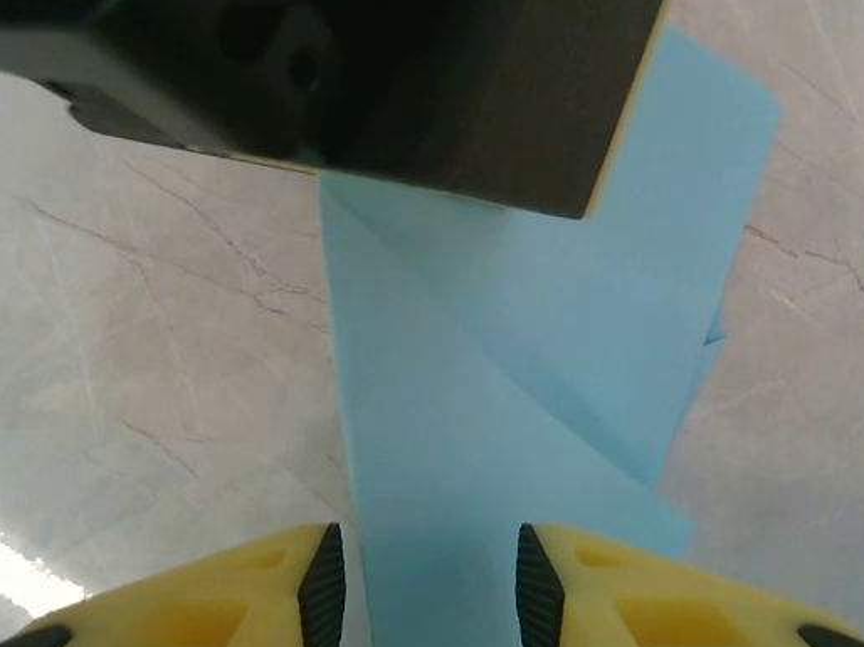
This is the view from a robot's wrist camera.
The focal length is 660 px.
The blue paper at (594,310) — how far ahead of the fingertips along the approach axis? 5.8 cm
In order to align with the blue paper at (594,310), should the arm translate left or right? right
